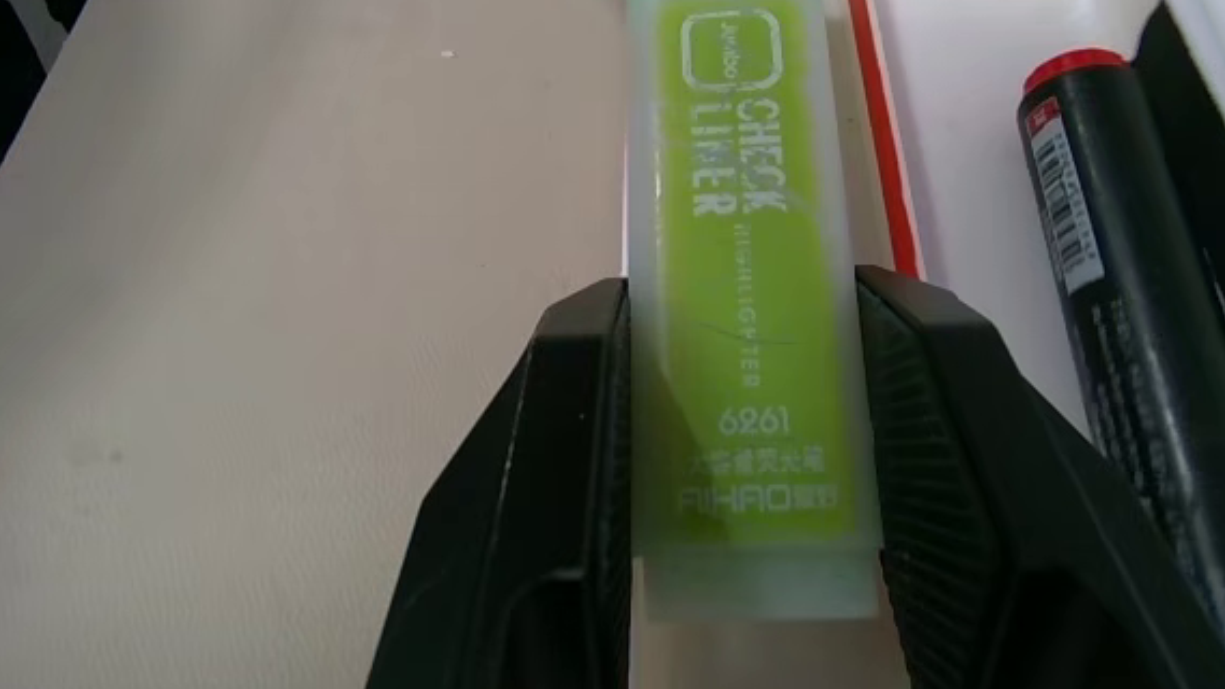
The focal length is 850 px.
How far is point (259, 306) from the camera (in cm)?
14.1
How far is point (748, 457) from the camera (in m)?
0.08
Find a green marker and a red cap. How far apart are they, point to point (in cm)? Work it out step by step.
Green marker: pixel (756, 504), depth ≈ 8.0 cm
Red cap: pixel (1092, 57), depth ≈ 13.9 cm
Offset across the image ≈ 8.2 cm
Depth offset = 13.9 − 8.0 = 5.9 cm
Distance = √(offset across the image² + depth offset²) = √(8.2² + 5.9²) = 10.1 cm
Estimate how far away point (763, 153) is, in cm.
9.2
